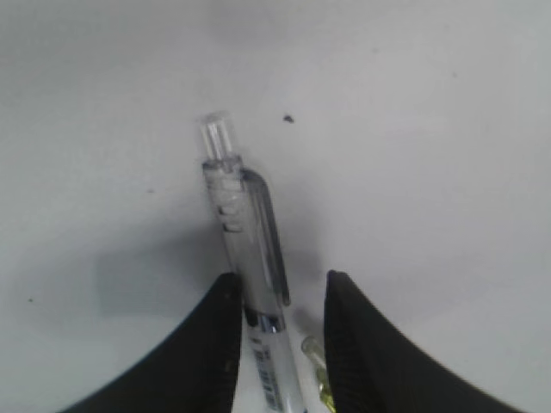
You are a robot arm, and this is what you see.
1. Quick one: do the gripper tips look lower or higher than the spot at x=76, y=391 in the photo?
Higher.
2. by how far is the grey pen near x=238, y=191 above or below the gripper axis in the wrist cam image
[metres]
0.032m up.
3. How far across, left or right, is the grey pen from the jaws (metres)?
0.013m left.
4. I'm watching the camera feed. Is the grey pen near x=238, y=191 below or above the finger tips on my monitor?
Above.
